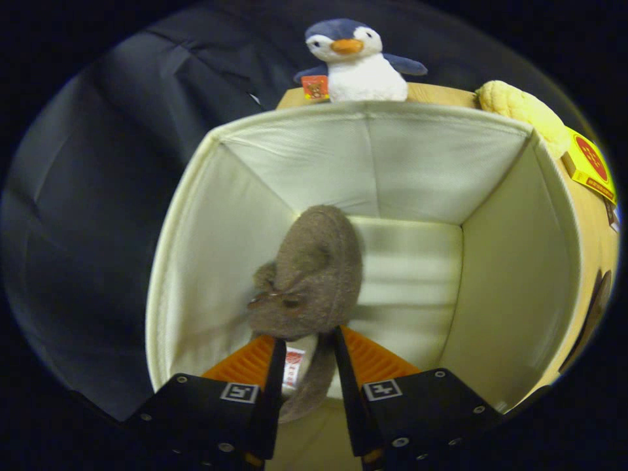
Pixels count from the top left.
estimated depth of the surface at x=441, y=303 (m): 0.176
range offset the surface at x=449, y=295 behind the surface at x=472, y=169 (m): 0.079
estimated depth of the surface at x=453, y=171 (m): 0.104
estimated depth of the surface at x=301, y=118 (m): 0.092
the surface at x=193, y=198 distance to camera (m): 0.108
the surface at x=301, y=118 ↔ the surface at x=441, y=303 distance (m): 0.212
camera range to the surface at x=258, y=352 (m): 0.100
